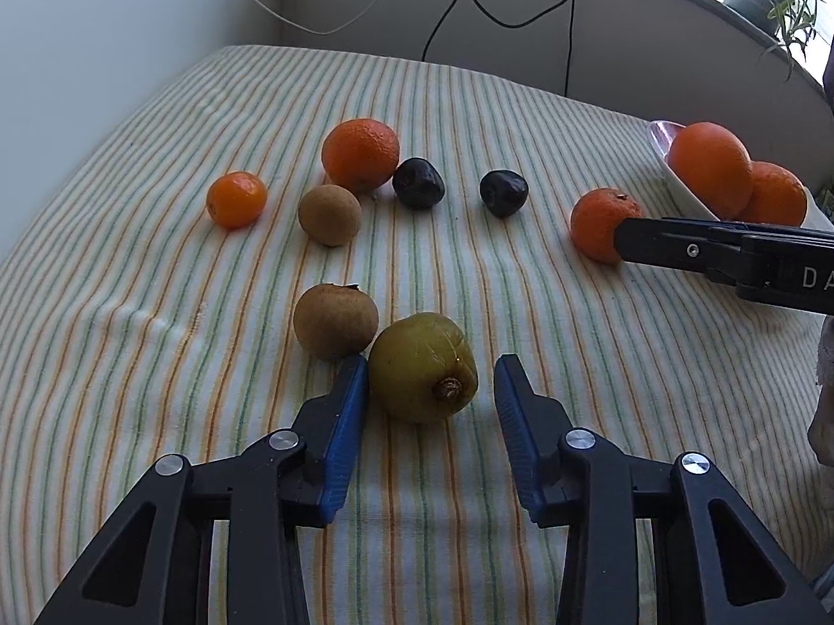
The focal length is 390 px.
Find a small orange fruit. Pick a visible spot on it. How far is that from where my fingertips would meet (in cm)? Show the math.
Where the fingertips would meet: pixel (431, 364), depth ~ 13.1 cm
Small orange fruit: pixel (360, 149), depth ~ 16.9 cm
Ahead = object depth - fingertip depth = 16.9 - 13.1 = 3.8 cm
Right of the fingertips ~ -3.2 cm
Down from the fingertips ~ -8.5 cm
Distance = sqrt(ahead**2 + right**2 + down**2) = sqrt(3.8**2 + (-3.2)**2 + (-8.5)**2) = 9.8 cm
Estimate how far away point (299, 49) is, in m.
0.306
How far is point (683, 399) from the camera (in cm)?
13.4
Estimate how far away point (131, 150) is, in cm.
18.0
